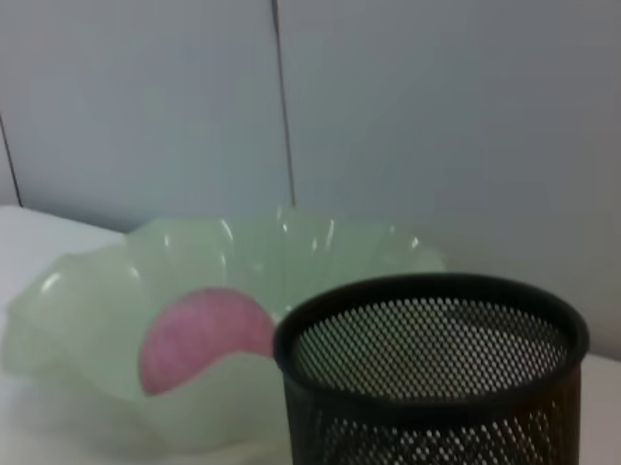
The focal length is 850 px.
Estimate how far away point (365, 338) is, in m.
0.270
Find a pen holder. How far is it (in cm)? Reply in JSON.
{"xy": [431, 384], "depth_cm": 27.7}
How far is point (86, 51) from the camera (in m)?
0.695
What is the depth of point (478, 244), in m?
0.465
